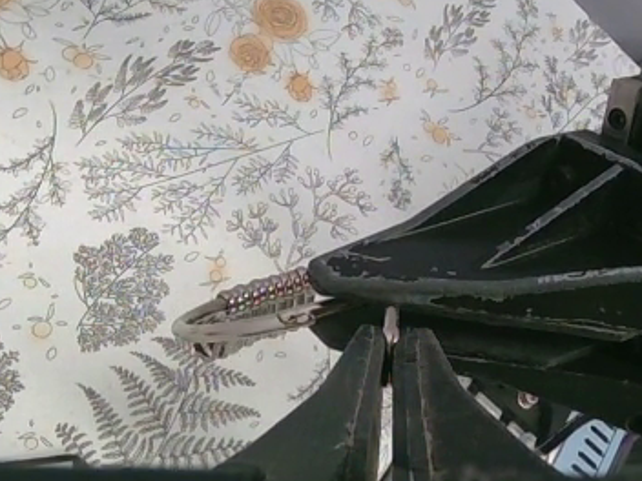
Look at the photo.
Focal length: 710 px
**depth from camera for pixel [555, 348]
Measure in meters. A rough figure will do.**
Around 0.15 meters.

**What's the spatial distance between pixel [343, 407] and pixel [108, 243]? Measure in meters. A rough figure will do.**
My estimate is 0.34 meters.

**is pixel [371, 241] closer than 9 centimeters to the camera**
No

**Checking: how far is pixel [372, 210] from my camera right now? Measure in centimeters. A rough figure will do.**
About 48 centimeters.

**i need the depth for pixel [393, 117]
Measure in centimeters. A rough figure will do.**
The camera is 51 centimeters from pixel [393, 117].

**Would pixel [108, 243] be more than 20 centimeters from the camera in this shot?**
Yes

